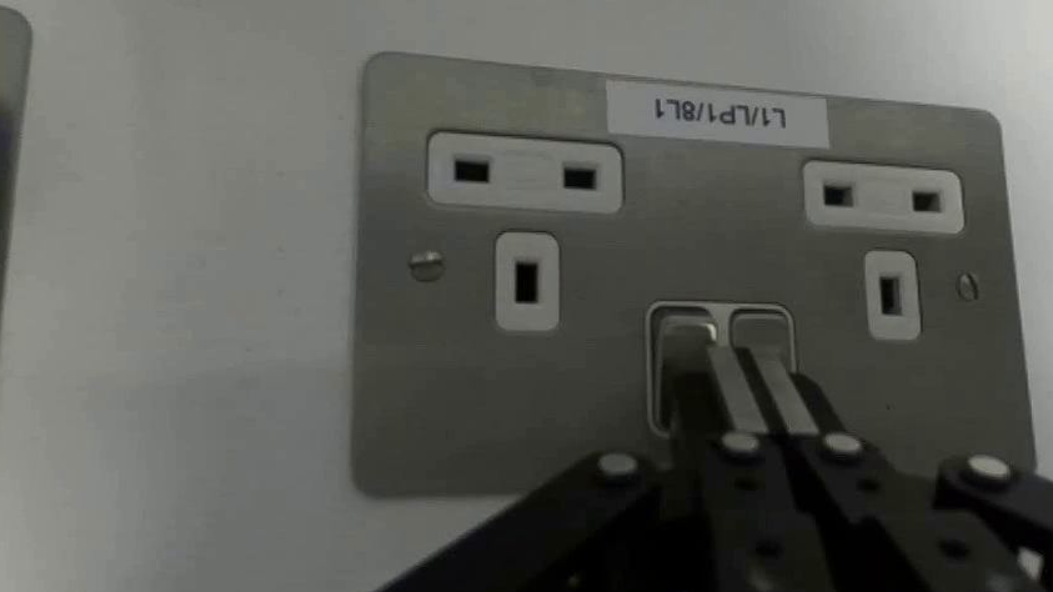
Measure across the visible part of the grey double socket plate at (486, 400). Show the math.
Real size ≈ 14.5 cm
Edge pixels: (355, 274), (1016, 274)
Apparent size = 1016 - 355 = 661 px
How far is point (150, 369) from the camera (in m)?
0.15
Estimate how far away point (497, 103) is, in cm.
17.3
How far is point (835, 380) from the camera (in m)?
0.18
